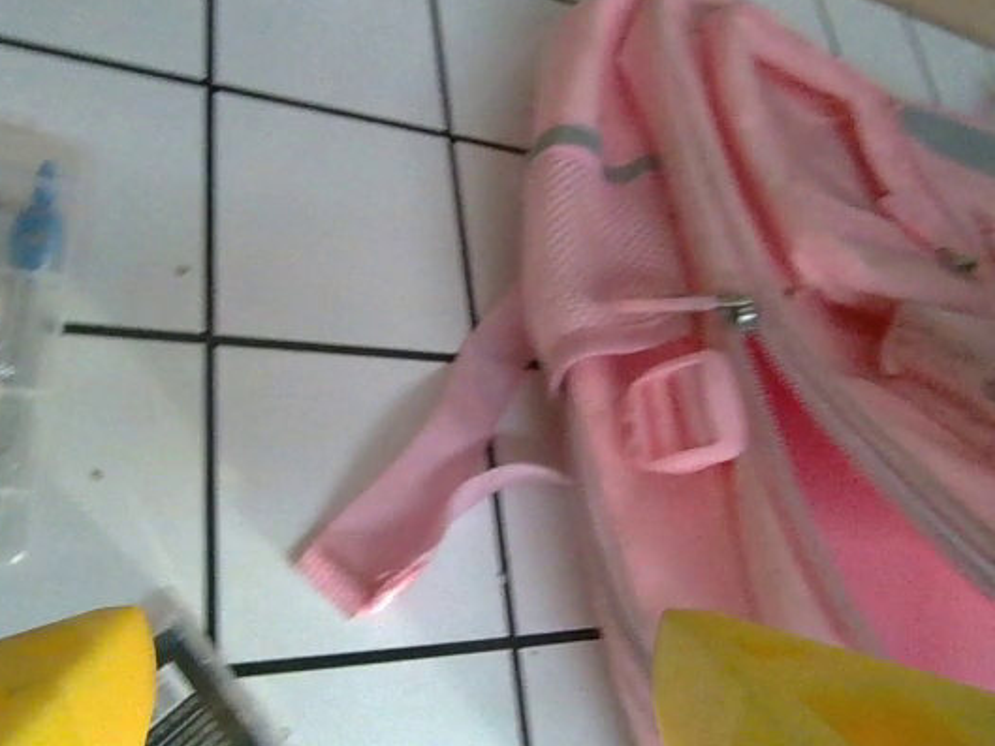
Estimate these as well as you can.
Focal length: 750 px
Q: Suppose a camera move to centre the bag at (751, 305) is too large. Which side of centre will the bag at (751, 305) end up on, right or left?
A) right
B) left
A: B) left
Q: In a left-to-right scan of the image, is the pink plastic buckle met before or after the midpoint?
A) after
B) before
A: A) after
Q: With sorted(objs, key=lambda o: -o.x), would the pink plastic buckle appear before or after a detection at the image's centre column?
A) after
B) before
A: B) before
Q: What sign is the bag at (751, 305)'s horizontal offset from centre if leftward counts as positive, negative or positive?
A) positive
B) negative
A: B) negative
